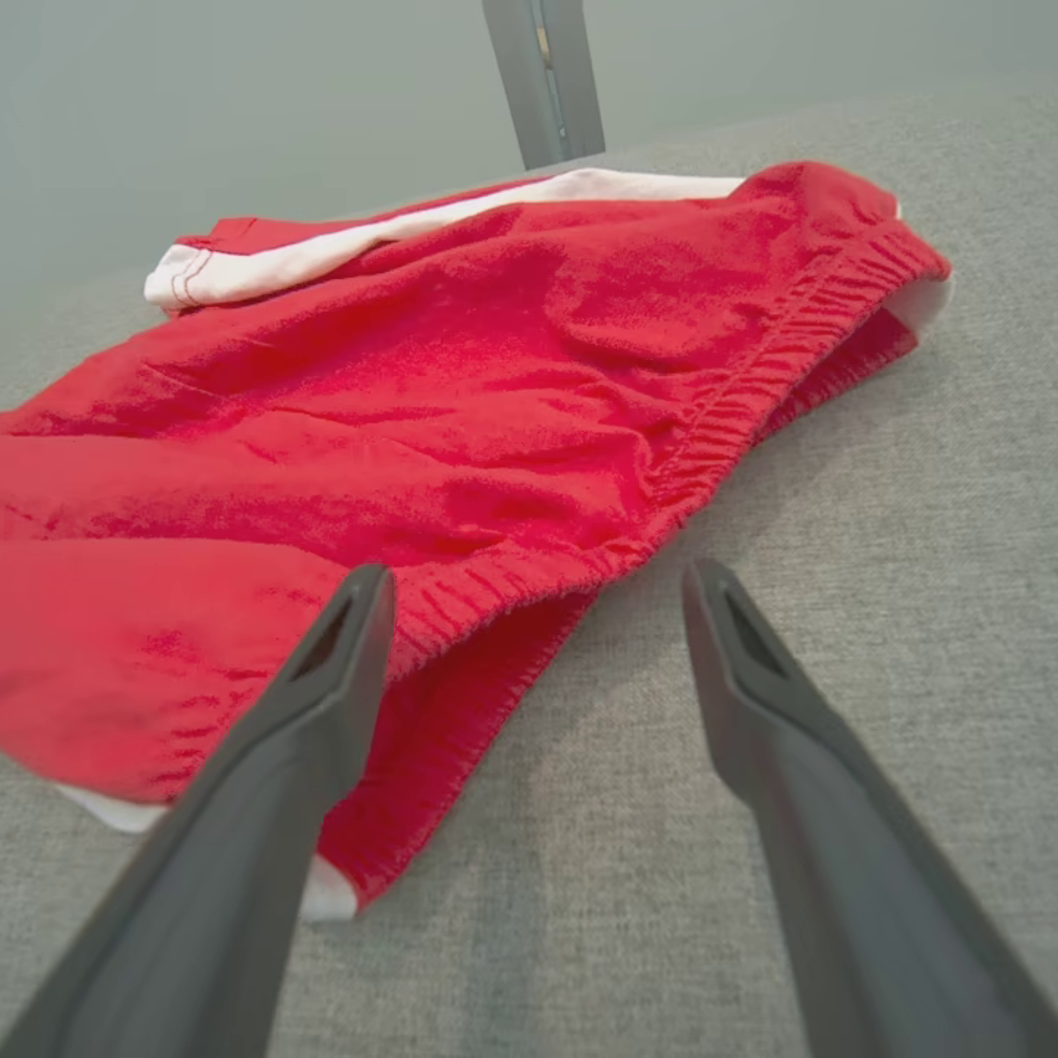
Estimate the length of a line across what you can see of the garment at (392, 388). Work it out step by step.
Actual size ≈ 24.4 cm
Edges: (25, 767), (605, 169)
Apparent size = √((605 − 25)² + (767 − 169)²) = 833 px
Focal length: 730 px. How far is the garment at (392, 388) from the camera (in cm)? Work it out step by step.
Distance = focal length × actual size / apparent size = 730 × 24.4 / 833 = 21.4 cm
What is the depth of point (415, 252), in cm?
24.6
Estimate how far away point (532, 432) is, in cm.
18.2
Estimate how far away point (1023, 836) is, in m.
0.115
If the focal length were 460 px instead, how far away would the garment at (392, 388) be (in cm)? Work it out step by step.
Distance = focal length × actual size / apparent size = 460 × 24.4 / 833 = 13.5 cm
